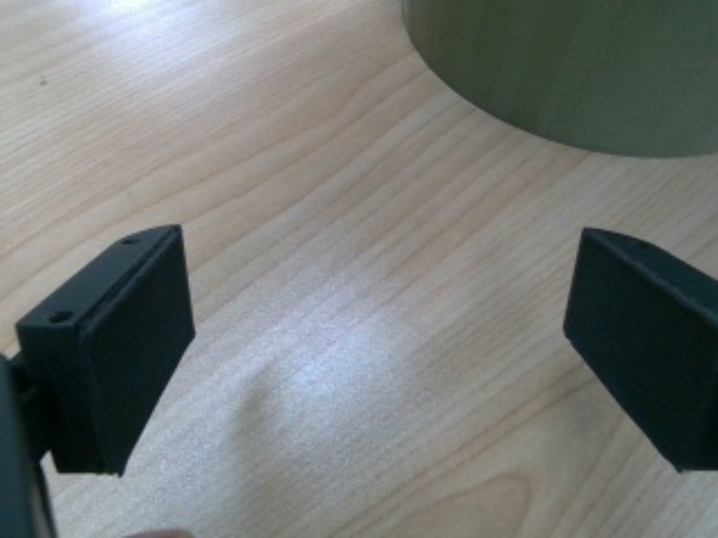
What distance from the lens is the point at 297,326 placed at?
13.4cm

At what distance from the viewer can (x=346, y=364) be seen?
12.9cm

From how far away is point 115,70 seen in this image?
7.28 inches

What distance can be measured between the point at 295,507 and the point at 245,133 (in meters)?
0.120

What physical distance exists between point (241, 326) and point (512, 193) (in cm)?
9.3

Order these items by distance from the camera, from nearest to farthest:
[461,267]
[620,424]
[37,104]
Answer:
1. [620,424]
2. [461,267]
3. [37,104]

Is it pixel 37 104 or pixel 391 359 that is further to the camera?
pixel 37 104

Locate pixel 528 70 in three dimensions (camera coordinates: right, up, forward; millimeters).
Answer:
(51, 60, 146)

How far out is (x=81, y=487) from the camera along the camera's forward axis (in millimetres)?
115

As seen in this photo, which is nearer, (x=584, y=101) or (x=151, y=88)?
(x=584, y=101)

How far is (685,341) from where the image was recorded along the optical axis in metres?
0.075

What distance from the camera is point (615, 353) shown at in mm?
90

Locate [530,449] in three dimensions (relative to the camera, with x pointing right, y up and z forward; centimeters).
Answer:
(4.2, -4.4, 11.8)

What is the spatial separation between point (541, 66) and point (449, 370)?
9.2 cm

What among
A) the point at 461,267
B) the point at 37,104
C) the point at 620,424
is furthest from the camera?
the point at 37,104

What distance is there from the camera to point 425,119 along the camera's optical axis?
0.557ft

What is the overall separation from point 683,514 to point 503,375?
0.160 feet

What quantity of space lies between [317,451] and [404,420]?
2.3 cm

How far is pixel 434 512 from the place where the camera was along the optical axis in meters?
0.112

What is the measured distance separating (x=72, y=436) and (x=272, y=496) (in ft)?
0.192

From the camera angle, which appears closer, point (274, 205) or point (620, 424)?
point (620, 424)

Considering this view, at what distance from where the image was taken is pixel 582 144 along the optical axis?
160mm

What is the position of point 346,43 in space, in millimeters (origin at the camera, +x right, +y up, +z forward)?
(-5, 89, 190)
